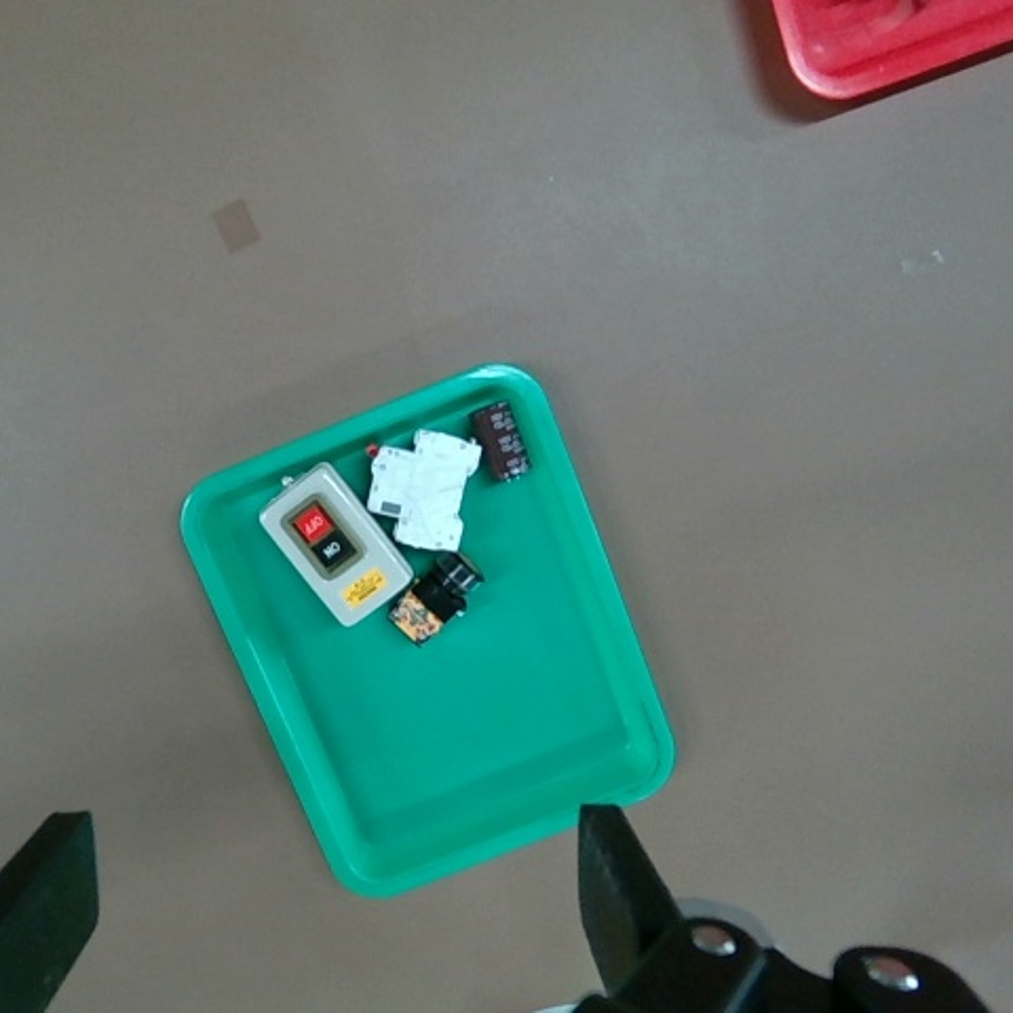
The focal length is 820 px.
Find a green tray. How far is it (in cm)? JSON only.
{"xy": [435, 758], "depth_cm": 60.8}
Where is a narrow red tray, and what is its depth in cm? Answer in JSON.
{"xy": [853, 47], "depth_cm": 54.3}
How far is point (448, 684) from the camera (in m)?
0.600
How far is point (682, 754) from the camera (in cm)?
61.4
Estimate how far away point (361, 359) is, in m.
0.566
